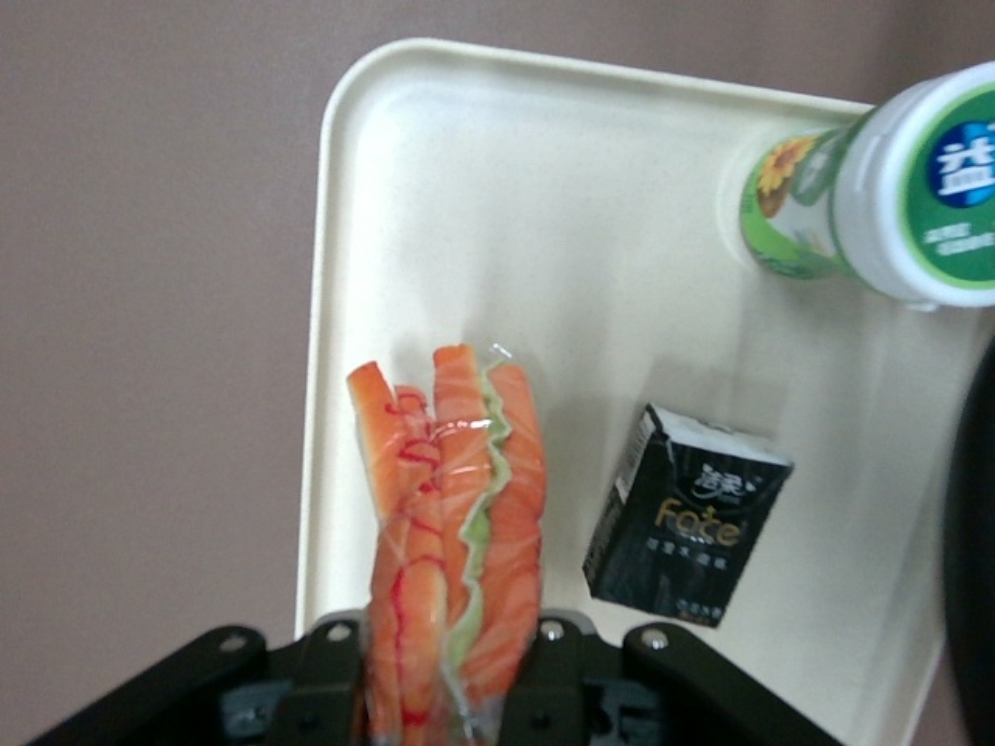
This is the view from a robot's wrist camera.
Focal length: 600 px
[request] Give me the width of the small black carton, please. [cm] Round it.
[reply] approximately 5 centimetres
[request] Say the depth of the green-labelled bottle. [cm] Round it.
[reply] approximately 14 centimetres
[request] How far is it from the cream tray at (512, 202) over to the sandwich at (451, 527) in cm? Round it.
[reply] approximately 13 centimetres
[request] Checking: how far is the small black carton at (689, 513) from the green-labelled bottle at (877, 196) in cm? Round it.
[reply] approximately 12 centimetres
